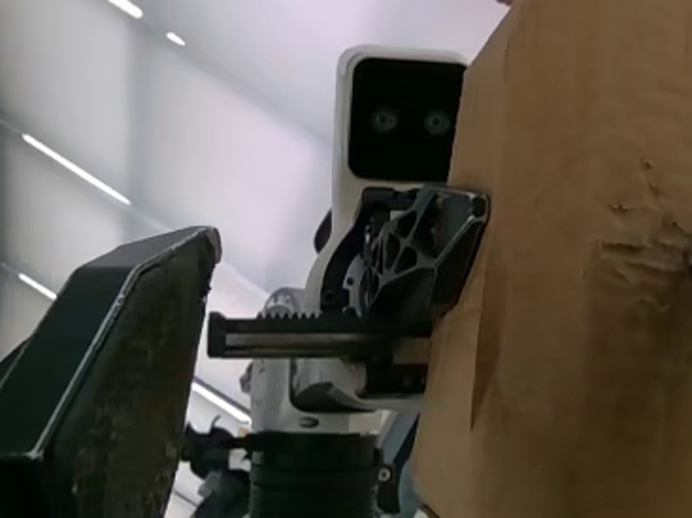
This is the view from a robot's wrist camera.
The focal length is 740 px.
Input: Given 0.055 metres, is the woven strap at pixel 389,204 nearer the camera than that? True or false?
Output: I can't spot any woven strap.
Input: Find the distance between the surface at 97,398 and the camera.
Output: Looks like 0.068 metres.
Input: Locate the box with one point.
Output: 615,388
